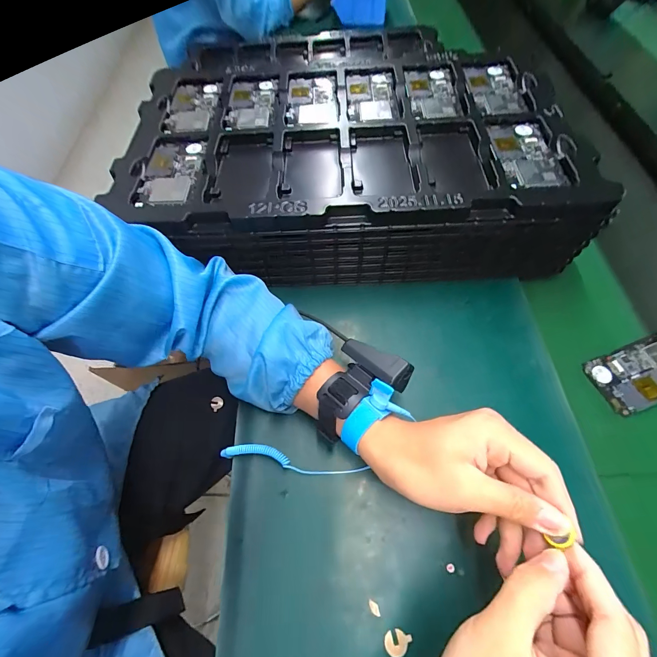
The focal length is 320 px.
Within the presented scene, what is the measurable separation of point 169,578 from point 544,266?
709mm

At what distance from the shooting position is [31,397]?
22.7cm

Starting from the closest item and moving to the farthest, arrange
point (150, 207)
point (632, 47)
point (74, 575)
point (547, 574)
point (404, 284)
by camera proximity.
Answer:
point (547, 574)
point (74, 575)
point (150, 207)
point (404, 284)
point (632, 47)

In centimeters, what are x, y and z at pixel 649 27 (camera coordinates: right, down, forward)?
(99.7, -93.4, 100.3)

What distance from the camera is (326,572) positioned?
0.287 meters

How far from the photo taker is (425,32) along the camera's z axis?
761mm

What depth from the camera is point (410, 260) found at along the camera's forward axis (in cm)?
40.4

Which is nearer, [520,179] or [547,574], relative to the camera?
[547,574]

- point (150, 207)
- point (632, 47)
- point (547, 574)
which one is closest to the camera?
point (547, 574)

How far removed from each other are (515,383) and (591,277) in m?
0.223

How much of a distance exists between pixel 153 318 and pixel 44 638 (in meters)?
0.248

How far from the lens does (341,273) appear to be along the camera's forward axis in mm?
423

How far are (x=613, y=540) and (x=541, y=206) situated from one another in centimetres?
32.9

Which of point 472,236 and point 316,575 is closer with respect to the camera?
point 316,575

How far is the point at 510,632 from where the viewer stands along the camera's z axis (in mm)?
180

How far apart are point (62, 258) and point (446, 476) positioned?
314 mm

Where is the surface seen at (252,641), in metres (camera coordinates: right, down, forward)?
(-0.062, 0.254, 0.262)

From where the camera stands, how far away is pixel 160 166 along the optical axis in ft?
1.262

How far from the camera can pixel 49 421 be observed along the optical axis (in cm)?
23.6

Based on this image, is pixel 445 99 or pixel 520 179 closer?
pixel 520 179

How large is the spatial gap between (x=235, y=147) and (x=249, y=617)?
50.0 cm

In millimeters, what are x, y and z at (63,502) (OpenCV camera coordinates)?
(-212, 139, 258)

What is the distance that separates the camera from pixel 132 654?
37.6cm
